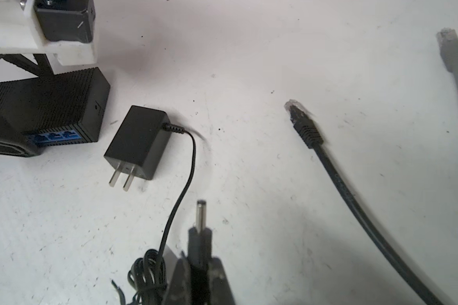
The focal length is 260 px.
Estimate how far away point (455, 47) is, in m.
0.221
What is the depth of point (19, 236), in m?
0.205
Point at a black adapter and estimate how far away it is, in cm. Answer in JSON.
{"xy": [133, 154], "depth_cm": 20.0}
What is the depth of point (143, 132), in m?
0.208
